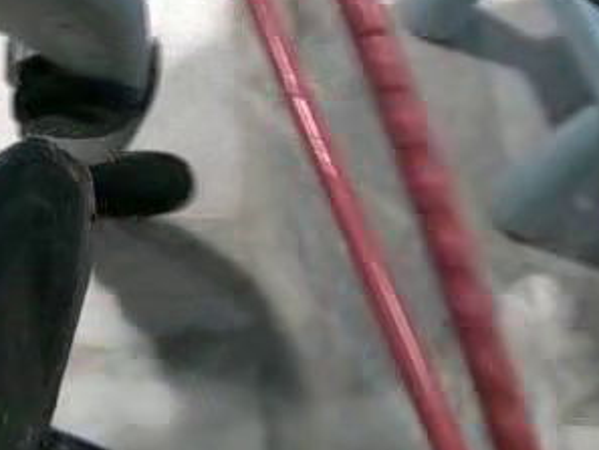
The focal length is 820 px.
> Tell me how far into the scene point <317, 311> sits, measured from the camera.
Roughly 83.3 cm.
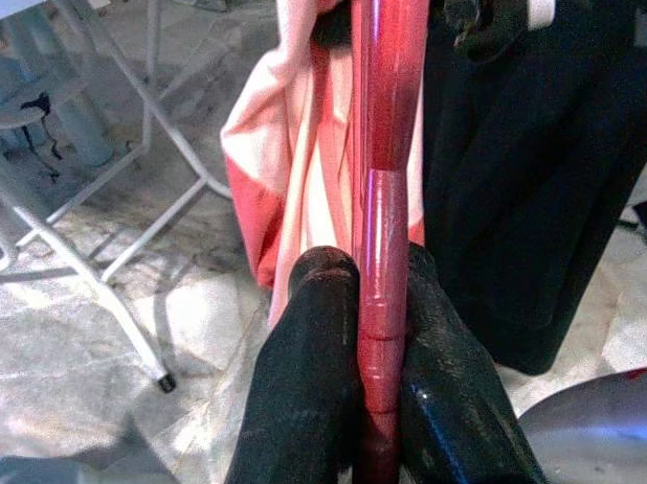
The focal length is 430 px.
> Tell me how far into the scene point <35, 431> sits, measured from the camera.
Roughly 77.8 cm.
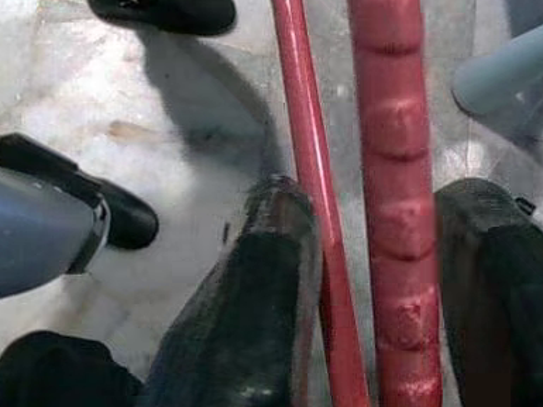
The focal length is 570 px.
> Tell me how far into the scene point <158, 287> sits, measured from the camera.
Roughly 73.4 cm.
